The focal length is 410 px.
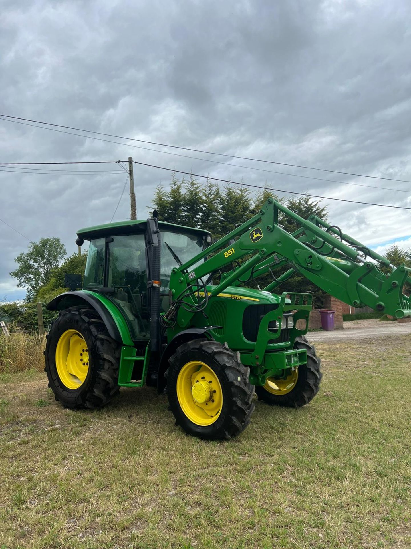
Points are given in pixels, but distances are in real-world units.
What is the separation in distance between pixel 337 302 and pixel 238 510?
18264mm

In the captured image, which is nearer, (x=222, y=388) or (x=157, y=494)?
(x=157, y=494)

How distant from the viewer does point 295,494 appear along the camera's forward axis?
3094mm

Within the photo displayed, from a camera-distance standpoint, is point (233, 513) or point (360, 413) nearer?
point (233, 513)

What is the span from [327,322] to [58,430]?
615 inches

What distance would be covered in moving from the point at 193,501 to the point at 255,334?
2.25 m

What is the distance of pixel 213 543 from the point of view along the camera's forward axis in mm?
2500

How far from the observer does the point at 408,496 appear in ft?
9.91

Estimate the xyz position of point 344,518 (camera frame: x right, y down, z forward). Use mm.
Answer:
(941, 1652, 2752)

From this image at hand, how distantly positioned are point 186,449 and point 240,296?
72.6 inches

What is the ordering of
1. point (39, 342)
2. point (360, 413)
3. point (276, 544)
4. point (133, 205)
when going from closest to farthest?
point (276, 544) → point (360, 413) → point (39, 342) → point (133, 205)

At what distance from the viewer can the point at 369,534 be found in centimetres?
259

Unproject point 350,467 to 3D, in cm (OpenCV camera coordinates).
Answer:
(125, 167, 351)

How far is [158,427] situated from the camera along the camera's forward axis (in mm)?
4660

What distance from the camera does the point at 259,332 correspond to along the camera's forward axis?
4512 millimetres

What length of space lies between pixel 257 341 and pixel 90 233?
305cm

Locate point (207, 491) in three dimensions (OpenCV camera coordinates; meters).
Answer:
(0.01, 1.68, 3.14)

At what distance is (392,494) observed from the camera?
120 inches

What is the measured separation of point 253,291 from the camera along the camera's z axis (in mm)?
5238

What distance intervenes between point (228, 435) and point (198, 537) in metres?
1.57

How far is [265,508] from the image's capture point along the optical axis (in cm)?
289

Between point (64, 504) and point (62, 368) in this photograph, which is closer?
point (64, 504)

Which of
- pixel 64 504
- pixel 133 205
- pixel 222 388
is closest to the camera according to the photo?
pixel 64 504
